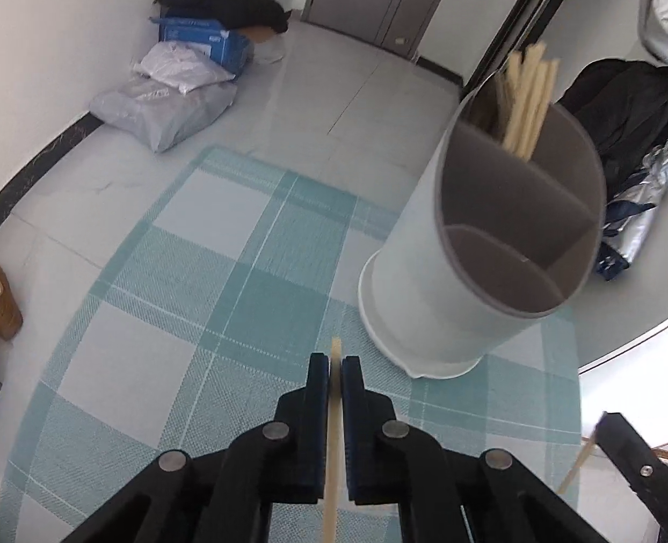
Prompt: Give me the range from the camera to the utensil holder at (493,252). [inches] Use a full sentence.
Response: Relative to the camera, the utensil holder at (493,252) sits at a depth of 6 inches.

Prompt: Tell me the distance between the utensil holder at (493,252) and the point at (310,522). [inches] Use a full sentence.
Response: distance from the utensil holder at (493,252) to the point at (310,522) is roughly 7 inches

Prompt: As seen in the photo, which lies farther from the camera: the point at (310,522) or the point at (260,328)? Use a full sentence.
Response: Of the point at (310,522) and the point at (260,328), the more remote from the camera is the point at (260,328).

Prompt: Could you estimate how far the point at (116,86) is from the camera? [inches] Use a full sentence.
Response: The point at (116,86) has a depth from the camera of 31 inches.

